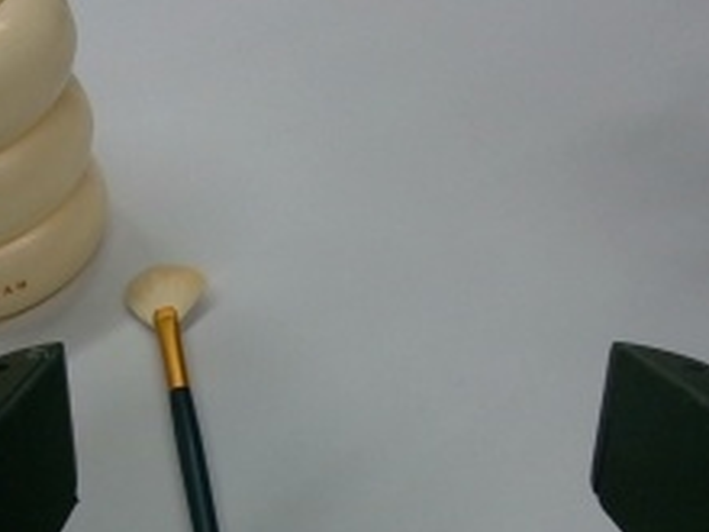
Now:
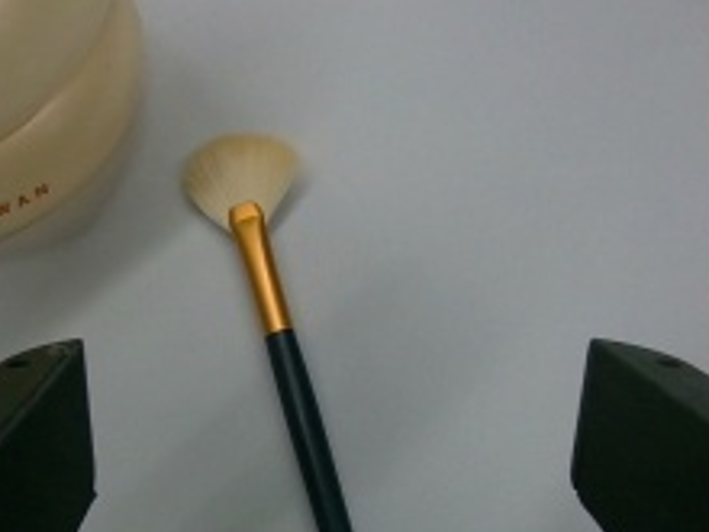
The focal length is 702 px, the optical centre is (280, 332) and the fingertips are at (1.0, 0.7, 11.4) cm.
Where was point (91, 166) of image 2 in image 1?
[59, 278]
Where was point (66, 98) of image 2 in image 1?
[48, 226]
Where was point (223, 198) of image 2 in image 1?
[151, 303]
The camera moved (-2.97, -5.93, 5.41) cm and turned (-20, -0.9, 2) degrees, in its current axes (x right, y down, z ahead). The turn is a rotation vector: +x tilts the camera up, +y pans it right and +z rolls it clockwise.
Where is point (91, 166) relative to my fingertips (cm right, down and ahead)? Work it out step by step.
In image 1: (59, 278)
Lens distortion: small
With the camera's turn undone = (59, 278) rotated by (20, 0.9, -2) degrees = (45, 23)
Shift in y = 23 - 166 = -143 px
Pixels from centre = 23 - 332 = -309 px
Depth = (focal length * move down - pixels from centre * move ahead) / shift = (702 * (-5.93) - (-309) * 5.41) / (-143) = (-4162.86 - (-1671.69)) / (-143) = -2491.17 / (-143) = 17.4 cm
Right of the camera = (x - centre x) * depth / focal length = (91 - 280) * 17.4 / 702 = -4.7 cm
Down from the camera = (y - centre y) * depth / focal length = (166 - 332) * 17.4 / 702 = -4.1 cm
Offset = (right, down, depth) - fingertips = (-4.7, -4.1, 17.4) - (1.0, 0.7, 11.4) = (-5.7, -4.8, 6.0) cm
Between the fingers? no
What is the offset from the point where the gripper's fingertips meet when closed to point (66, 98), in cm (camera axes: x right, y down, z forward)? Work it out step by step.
In image 1: (48, 226)
Lens distortion: small
With the camera's turn undone = (48, 226) rotated by (20, 0.9, -2) degrees = (24, -39)
Shift in y = -39 - 98 = -137 px
Pixels from centre = -39 - 332 = -371 px
Depth = (focal length * move down - pixels from centre * move ahead) / shift = (702 * (-5.93) - (-371) * 5.41) / (-137) = (-4162.86 - (-2007.11)) / (-137) = -2155.75 / (-137) = 15.7 cm
Right of the camera = (x - centre x) * depth / focal length = (66 - 280) * 15.7 / 702 = -4.8 cm
Down from the camera = (y - centre y) * depth / focal length = (98 - 332) * 15.7 / 702 = -5.2 cm
Offset = (right, down, depth) - fingertips = (-4.8, -5.2, 15.7) - (1.0, 0.7, 11.4) = (-5.8, -5.9, 4.3) cm
Between the fingers? no
